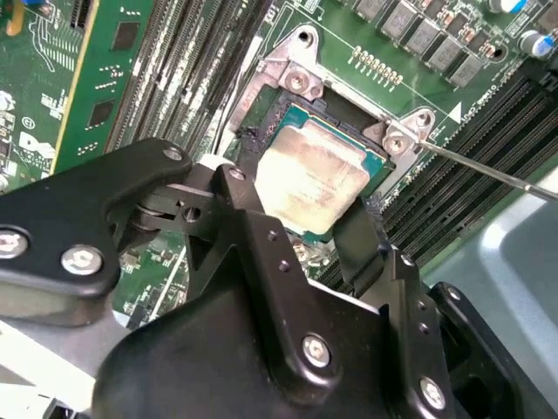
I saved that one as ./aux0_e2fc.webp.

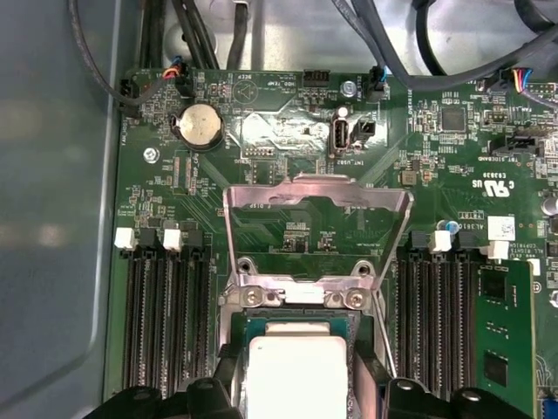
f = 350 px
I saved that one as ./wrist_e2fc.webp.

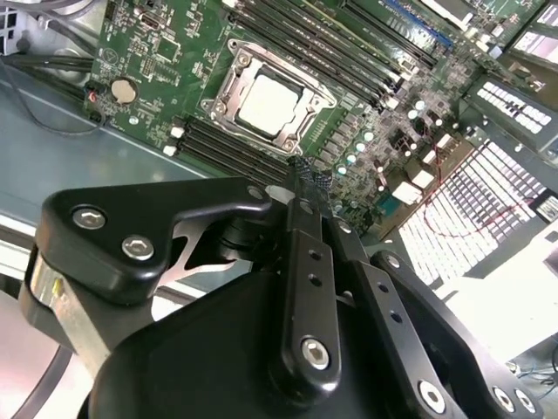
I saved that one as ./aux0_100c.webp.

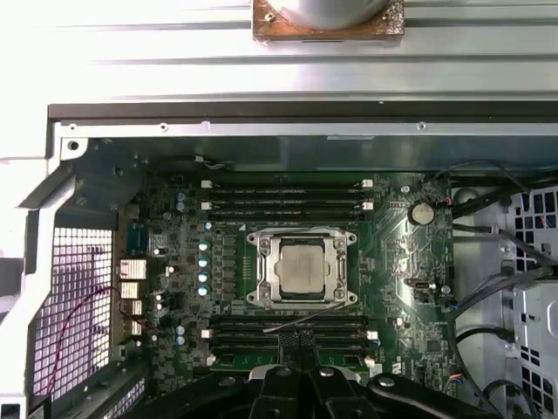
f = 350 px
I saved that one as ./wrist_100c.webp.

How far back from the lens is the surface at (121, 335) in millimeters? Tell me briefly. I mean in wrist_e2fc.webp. The depth is 157 millimeters.
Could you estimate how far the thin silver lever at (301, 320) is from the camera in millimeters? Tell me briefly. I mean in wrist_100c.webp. Approximately 318 millimeters.
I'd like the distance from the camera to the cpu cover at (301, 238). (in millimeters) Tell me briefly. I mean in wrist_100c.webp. About 323 millimeters.
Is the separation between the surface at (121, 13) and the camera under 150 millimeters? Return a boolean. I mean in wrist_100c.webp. False
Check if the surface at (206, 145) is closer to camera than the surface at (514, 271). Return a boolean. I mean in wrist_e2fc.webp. False
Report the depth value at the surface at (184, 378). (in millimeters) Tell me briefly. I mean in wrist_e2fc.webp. I'd estimate 155 millimeters.
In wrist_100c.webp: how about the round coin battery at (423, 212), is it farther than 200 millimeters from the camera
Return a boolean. True
